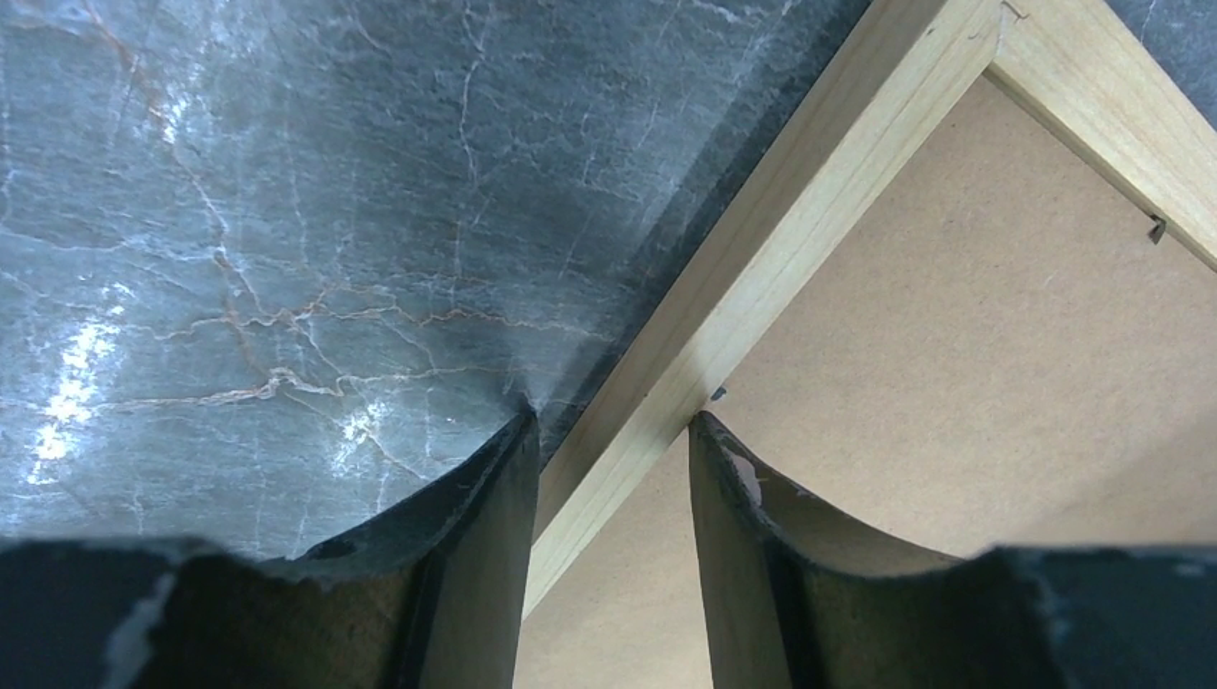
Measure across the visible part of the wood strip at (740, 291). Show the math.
True span ≈ 2.0 cm
Edges: (695, 254), (773, 319)
Span in pixels = √((773 - 695)² + (319 - 254)²) = 102 px
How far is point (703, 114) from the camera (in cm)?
10.8
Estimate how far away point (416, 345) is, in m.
0.126
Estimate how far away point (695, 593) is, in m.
0.220
